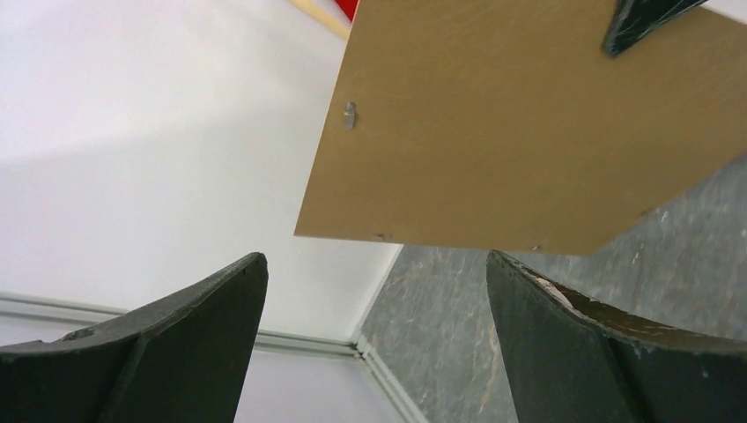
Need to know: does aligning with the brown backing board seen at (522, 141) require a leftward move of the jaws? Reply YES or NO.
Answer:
NO.
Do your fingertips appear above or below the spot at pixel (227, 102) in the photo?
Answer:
Below.
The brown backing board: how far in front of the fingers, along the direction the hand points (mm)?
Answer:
Roughly 158 millimeters.
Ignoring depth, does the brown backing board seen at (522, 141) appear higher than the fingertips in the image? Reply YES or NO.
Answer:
YES.
